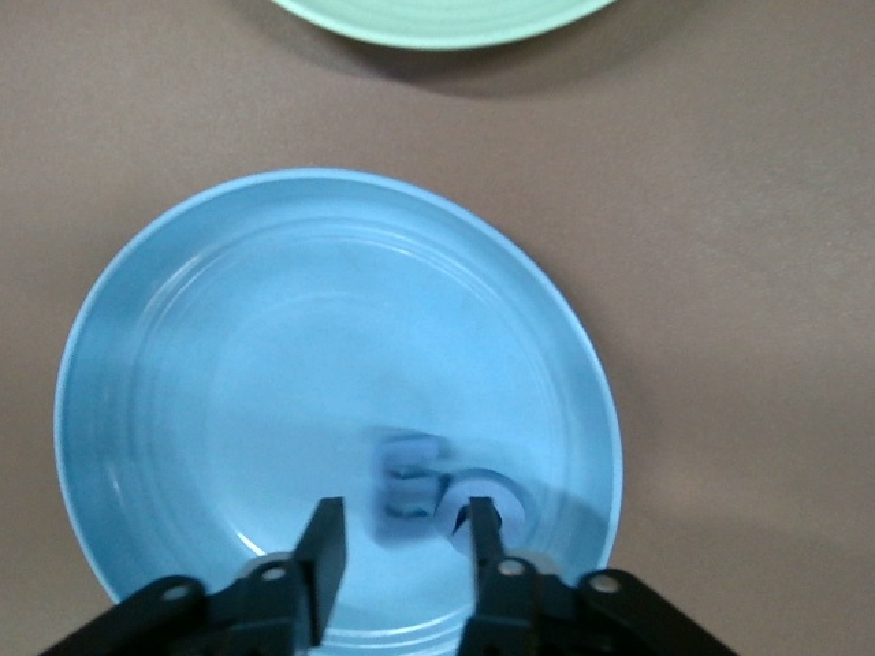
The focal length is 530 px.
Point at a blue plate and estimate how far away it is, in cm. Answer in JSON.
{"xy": [274, 328], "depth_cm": 20.5}
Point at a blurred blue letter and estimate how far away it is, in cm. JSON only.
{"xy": [410, 479], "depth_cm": 20.0}
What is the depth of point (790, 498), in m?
0.194
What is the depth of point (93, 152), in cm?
20.7
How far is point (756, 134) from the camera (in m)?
0.178
